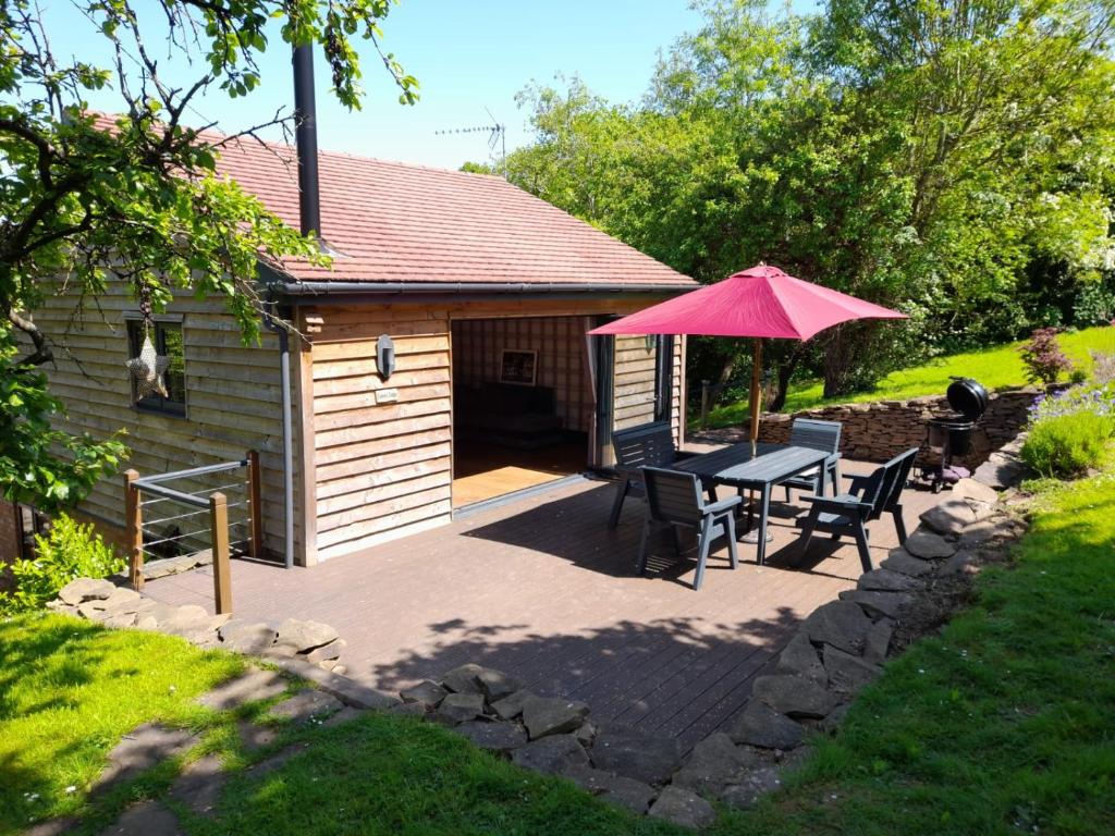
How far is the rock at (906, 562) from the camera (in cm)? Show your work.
Edge pixels: (887, 557), (931, 571)
Actual size ~ 33.8 cm
Size in the image = sqrt((931 - 887)**2 + (571 - 557)**2) = 46 px
Focal length ~ 800 px
Distance from the camera = focal length * actual size / size in the image = 800 * 33.8 / 46 = 587.8 cm
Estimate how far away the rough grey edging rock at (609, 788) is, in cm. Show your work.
Edge pixels: (565, 773), (652, 802)
Actual size ~ 40.0 cm
Size in the image = sqrt((652 - 565)**2 + (802 - 773)**2) = 92 px
Distance from the camera = focal length * actual size / size in the image = 800 * 40.0 / 92 = 347.8 cm
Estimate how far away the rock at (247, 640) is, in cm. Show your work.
Edge pixels: (218, 635), (275, 640)
Actual size ~ 38.1 cm
Size in the image = sqrt((275 - 218)**2 + (640 - 635)**2) = 57 px
Distance from the camera = focal length * actual size / size in the image = 800 * 38.1 / 57 = 534.7 cm
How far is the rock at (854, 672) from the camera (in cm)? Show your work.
Edge pixels: (822, 649), (880, 671)
Actual size ~ 34.1 cm
Size in the image = sqrt((880 - 822)**2 + (671 - 649)**2) = 62 px
Distance from the camera = focal length * actual size / size in the image = 800 * 34.1 / 62 = 440.0 cm
